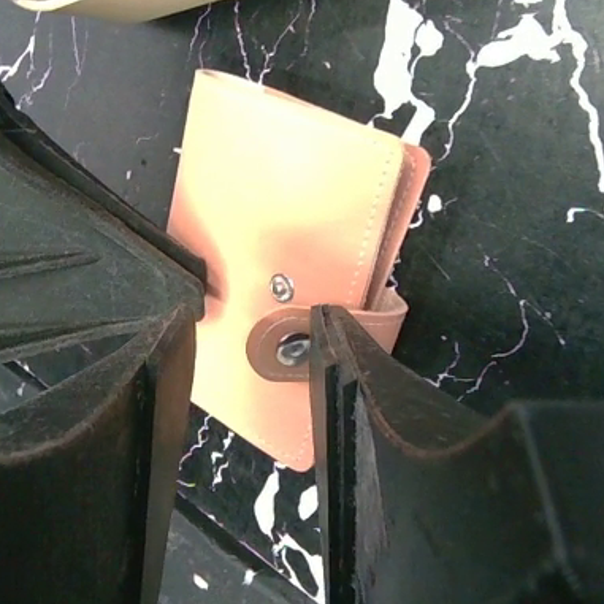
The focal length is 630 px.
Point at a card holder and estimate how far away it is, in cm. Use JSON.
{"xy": [295, 198], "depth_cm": 17.2}
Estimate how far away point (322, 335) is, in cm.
11.9
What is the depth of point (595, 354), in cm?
15.2
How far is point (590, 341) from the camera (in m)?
0.152
